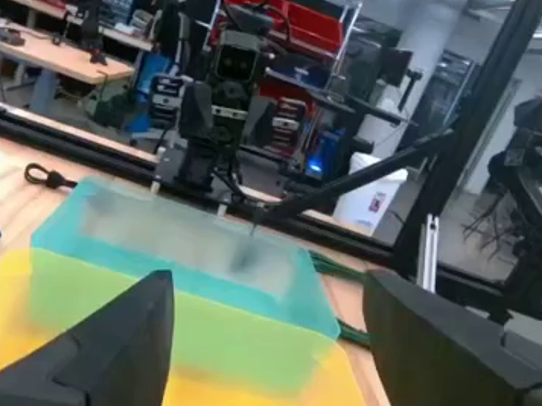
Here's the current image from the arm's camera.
Between pixel x=151, y=215 and pixel x=535, y=198, the one lying at greater depth is pixel x=535, y=198.
From the camera's viewpoint, the farther of pixel x=273, y=365 and pixel x=139, y=237 is pixel x=139, y=237.
The z-distance from the camera to pixel x=395, y=34 is 482.5 cm.
